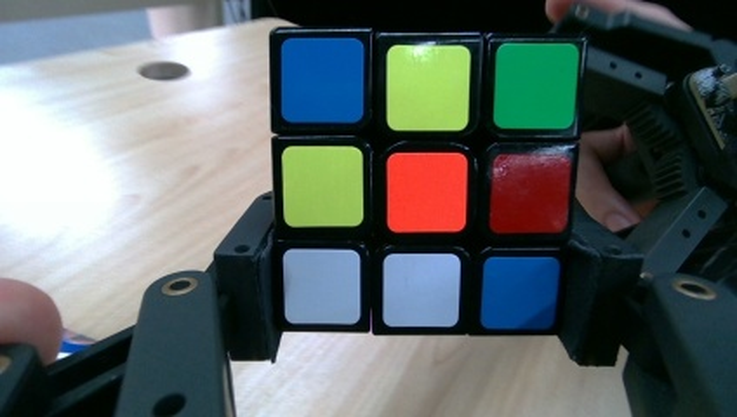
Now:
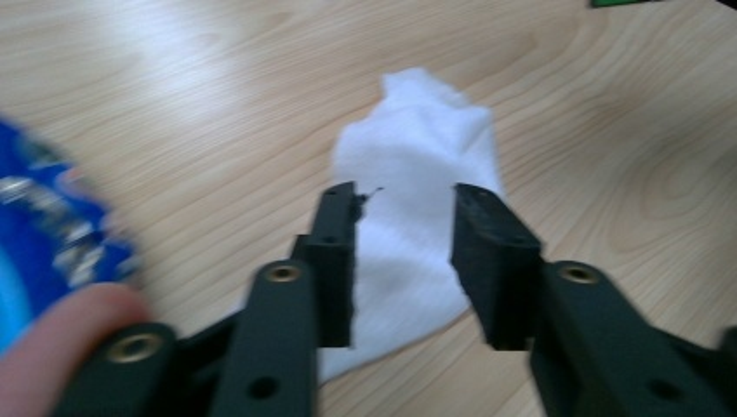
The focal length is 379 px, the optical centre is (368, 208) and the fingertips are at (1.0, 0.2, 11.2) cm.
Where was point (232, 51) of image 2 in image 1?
[155, 206]
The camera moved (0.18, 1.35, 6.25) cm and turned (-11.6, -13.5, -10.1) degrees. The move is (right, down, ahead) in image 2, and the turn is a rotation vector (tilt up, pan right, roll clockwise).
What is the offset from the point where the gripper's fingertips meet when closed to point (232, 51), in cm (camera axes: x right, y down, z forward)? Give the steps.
In image 1: (155, 206)
Lens distortion: small
Without the rotation = (155, 206) rotated by (11.6, 13.5, 10.1) degrees = (266, 104)
Parallax in y = 104 − 51 = 53 px
Pixels from centre = 104 − 208 = -104 px
Depth = (focal length × move down − pixels from centre × move ahead) / parallax = (379 × 1.35 − (-104) × 6.25) / 53 = (511.65 − (-650)) / 53 = 1161.65 / 53 = 21.9 cm
Right of the camera = (x − centre x) × depth / focal length = (232 − 368) × 21.9 / 379 = -7.9 cm
Down from the camera = (y − centre y) × depth / focal length = (51 − 208) × 21.9 / 379 = -9.1 cm
Offset = (right, down, depth) − fingertips = (-7.9, -9.1, 21.9) − (1.0, 0.2, 11.2) = (-8.9, -9.3, 10.7) cm
Between the fingers? no
